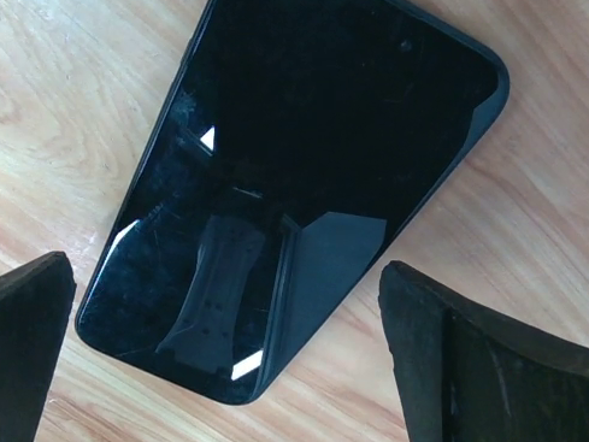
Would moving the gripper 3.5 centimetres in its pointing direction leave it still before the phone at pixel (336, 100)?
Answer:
no
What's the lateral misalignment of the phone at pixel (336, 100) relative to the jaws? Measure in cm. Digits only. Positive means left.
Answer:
-2.8
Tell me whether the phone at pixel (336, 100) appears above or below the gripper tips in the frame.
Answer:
above
